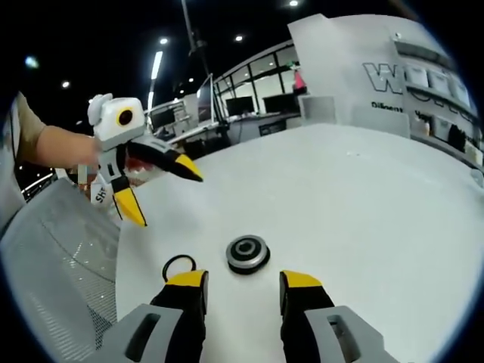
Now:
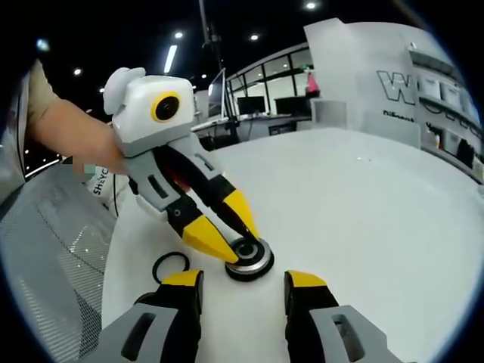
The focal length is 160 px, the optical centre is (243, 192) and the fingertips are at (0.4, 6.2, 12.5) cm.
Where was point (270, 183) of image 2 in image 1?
[262, 184]
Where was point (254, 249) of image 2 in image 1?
[252, 246]
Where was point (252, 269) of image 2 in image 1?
[251, 263]
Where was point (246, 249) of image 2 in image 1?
[245, 246]
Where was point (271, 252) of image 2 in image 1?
[267, 248]
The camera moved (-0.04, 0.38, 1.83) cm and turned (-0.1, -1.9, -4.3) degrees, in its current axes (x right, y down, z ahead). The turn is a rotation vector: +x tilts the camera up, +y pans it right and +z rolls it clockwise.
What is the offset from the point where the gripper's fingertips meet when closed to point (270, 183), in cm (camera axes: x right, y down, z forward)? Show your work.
Same point in image 1: (262, 184)
Lens distortion: small
With the camera's turn undone = (262, 184) rotated by (0.1, 1.9, 4.3) degrees = (268, 185)
Shift in x = 268 − 270 = -2 px, too small to triangulate
Depth by eye ≈ 28.5 cm
Right of the camera = (x − centre x) × depth ÷ focal length = (270 − 243) × 28.5 ÷ 160 = 4.8 cm
Down from the camera = (y − centre y) × depth ÷ focal length = (183 − 192) × 28.5 ÷ 160 = -1.6 cm
Offset = (right, down, depth) − fingertips = (4.8, -1.6, 28.5) − (0.4, 6.2, 12.5) = (4.4, -7.8, 16.0) cm
If I closed now, would that point be between the fingertips? no
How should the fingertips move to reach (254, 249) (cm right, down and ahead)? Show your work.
Same point in image 1: (252, 246)
Lens distortion: small
With the camera's turn undone = (252, 246) rotated by (0.1, 1.9, 4.3) degrees = (253, 247)
Shift in y = 247 − 249 = -2 px, too small to triangulate
Depth by eye ≈ 13.1 cm
Right of the camera ≈ 0.9 cm
Down from the camera ≈ 5.0 cm
Offset = (right, down, depth) − fingertips = (0.9, 5.0, 13.1) − (0.4, 6.2, 12.5) = (0.5, -1.2, 0.6) cm
If I closed now, would that point be between the fingertips? maybe
